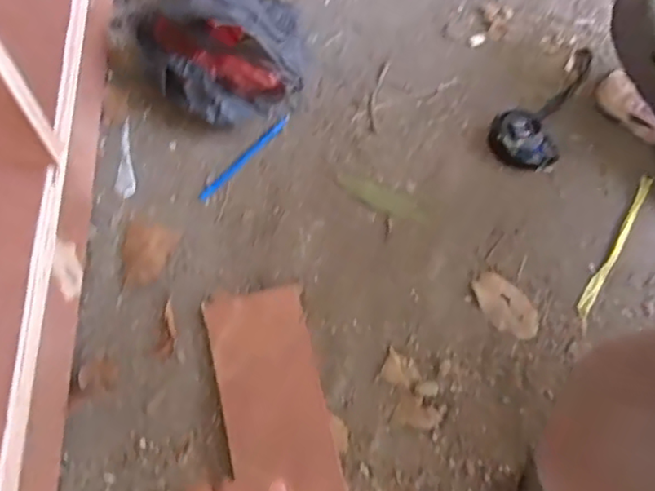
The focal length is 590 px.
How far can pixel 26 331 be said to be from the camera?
18.49 inches

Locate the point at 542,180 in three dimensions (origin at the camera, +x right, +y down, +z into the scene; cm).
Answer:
(24.2, -7.6, 69.3)

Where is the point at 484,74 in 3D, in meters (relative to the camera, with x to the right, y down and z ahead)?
(0.194, -0.215, 0.739)

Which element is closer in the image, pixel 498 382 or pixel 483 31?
pixel 498 382

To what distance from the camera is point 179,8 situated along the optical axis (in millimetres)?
583

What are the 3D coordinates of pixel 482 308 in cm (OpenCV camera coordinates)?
(15.4, 6.1, 62.7)

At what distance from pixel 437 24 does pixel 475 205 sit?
0.849 ft

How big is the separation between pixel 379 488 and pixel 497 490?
0.340 feet

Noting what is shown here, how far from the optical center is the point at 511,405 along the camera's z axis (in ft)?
1.98

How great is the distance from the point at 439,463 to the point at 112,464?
0.30 metres

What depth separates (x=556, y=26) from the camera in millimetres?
772

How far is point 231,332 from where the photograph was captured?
22.67 inches

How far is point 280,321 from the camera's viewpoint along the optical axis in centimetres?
59.1

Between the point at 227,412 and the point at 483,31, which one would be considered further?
the point at 483,31

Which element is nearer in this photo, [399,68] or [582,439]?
[582,439]

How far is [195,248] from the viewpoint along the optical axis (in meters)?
0.63

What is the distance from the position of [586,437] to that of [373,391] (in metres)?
0.37

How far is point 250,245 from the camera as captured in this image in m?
0.63

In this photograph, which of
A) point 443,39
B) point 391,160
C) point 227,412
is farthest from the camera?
point 443,39

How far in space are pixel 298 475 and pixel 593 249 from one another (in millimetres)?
385

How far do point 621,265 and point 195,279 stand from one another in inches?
17.60

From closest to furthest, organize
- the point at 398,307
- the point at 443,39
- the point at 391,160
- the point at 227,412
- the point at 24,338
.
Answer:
the point at 24,338, the point at 227,412, the point at 398,307, the point at 391,160, the point at 443,39

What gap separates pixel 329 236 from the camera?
633mm
